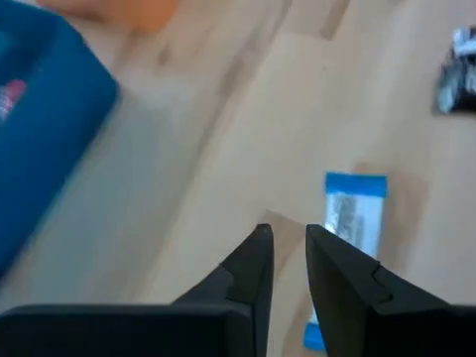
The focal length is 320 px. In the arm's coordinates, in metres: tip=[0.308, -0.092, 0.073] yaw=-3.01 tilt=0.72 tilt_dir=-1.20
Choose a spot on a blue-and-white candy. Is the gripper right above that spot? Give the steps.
Blue-and-white candy: pixel (355, 213)
Spot straight below the gripper: (307, 261)
Gap right in the image ≈ 0.028 m
Gap up in the image ≈ 0.023 m
Image right, in the arm's axes = (cos(yaw), sin(yaw)) = (cos(-3.01), sin(-3.01)) = (-0.991, -0.131)
Image up, in the arm's axes = (-sin(yaw), cos(yaw)) = (0.131, -0.991)
Move = gap right · image right + gap up · image up = 0.028 · (-0.991, -0.131) + 0.023 · (0.131, -0.991) = (-0.025, -0.026) m
Goal = tip + move = (0.308, -0.092) + (-0.025, -0.026) = (0.283, -0.118) m
Length of the move = √((-0.025)² + (-0.026)²) = 0.036 m
Lined up (within 0.02 m)? 0.036 ≥ 0.02, so no
